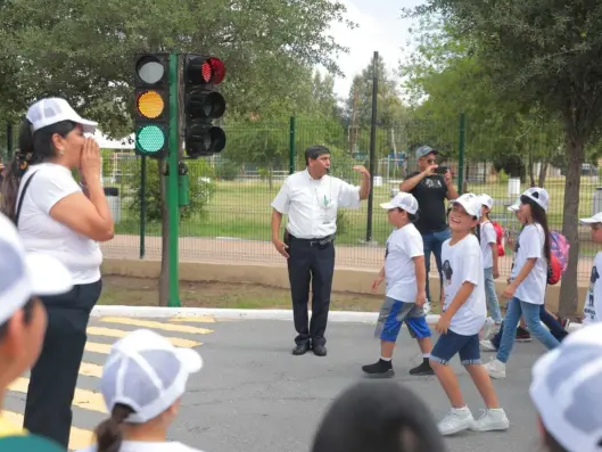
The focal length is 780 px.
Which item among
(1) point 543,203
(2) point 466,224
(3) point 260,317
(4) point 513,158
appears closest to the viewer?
(2) point 466,224

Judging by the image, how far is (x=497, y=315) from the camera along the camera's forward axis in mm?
8464

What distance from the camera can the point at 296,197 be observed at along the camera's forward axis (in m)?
7.66

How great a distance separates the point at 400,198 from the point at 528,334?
277cm

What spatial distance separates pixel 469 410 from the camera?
584 centimetres

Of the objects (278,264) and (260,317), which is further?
(278,264)

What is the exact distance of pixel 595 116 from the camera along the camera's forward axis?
9.14 metres

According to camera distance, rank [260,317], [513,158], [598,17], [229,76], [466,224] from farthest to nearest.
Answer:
[513,158] → [229,76] → [260,317] → [598,17] → [466,224]

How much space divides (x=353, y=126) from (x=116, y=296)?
4.93m

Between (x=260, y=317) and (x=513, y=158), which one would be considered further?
(x=513, y=158)

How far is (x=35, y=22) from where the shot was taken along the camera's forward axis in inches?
468

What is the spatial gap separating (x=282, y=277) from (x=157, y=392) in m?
9.92

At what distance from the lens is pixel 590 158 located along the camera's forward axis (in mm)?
12771

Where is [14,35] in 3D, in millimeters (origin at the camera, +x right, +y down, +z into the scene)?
(-4391, -2911, 12113)

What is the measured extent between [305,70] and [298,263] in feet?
16.0

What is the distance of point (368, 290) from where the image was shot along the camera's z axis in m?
11.8

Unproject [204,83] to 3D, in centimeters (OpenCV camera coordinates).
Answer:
(-113, -166, 921)

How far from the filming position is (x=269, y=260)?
44.2 feet

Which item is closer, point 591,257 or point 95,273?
point 95,273

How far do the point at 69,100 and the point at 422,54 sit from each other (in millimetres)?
15835

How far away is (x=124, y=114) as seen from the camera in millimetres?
13121

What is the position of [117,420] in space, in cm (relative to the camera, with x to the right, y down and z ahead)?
(-57, 60, 244)

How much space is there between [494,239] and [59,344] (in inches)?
216
